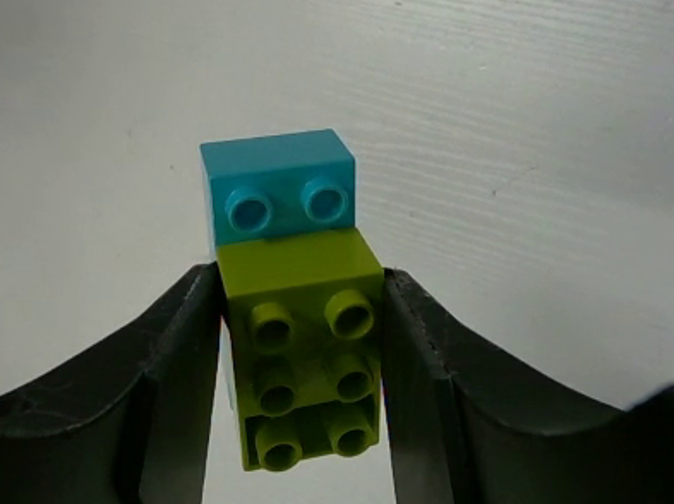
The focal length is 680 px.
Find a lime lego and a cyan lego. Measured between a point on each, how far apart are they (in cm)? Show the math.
Lime lego: pixel (306, 364), depth: about 13.7 cm
Cyan lego: pixel (280, 189), depth: about 14.1 cm
Difference across the image: about 3.6 cm
Depth difference = 14.1 - 13.7 = 0.4 cm
Straight-line distance = sqrt(difference across the image^2 + depth difference^2) = sqrt(3.6^2 + 0.4^2) = 3.6 cm
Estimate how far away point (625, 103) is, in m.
0.243
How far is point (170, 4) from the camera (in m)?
0.358
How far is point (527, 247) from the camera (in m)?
0.262
